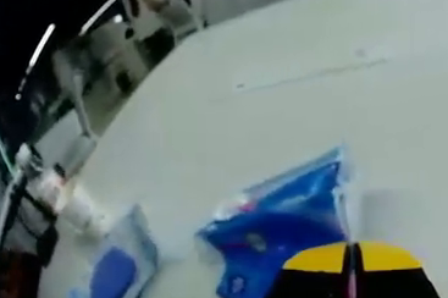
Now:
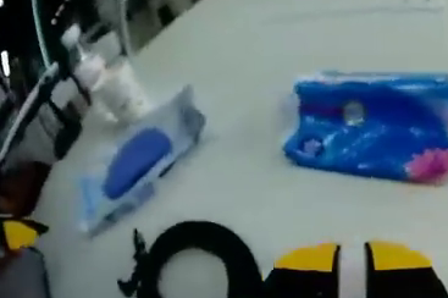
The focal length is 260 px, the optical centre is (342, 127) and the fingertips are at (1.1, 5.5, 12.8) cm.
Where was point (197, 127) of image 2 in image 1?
[154, 253]
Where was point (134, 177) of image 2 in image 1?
out of view
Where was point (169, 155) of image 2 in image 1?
[138, 280]
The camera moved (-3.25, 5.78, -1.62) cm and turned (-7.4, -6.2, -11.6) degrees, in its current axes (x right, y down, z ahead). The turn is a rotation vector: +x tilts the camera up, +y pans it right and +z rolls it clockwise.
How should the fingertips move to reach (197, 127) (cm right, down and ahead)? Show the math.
Match in image 1: (154, 253)
Lens distortion: too large to triangulate
Depth by eye ≈ 21.6 cm
Right of the camera ≈ -13.5 cm
Down from the camera ≈ 0.1 cm
From the fingertips = (right, down, depth) - fingertips = (-13.5, 0.1, 21.6) - (1.1, 5.5, 12.8) = (-14.6, -5.4, 8.8) cm
If I closed now, would that point be between the fingertips? no
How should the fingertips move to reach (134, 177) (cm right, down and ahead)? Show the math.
Match in image 1: out of view, so can't triangulate
Depth by eye ≈ 20.0 cm
Right of the camera ≈ -21.4 cm
Down from the camera ≈ 5.2 cm
From the fingertips = (right, down, depth) - fingertips = (-21.4, 5.2, 20.0) - (1.1, 5.5, 12.8) = (-22.5, -0.3, 7.2) cm
If I closed now, would that point be between the fingertips? no
